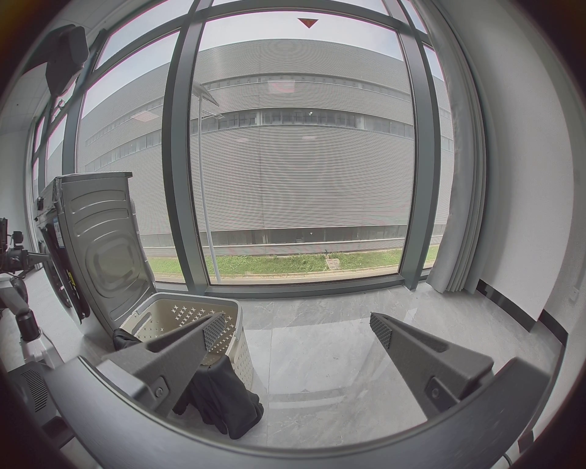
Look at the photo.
The beige laundry basket located at (x=165, y=306) lies at roughly 46.3 cm from the camera.
Measured from the camera, the farther of point (x=247, y=353) and point (x=394, y=285) is point (x=394, y=285).
The actual distance between point (x=258, y=317) and point (x=186, y=249) is close to 55.6 cm.
Point (x=275, y=315) appears at a camera distance of 83.9 cm.
The camera's distance to point (x=258, y=317) comes out to 81.6 cm.
The estimated depth of point (x=207, y=278) from the camera is 97.7 cm.
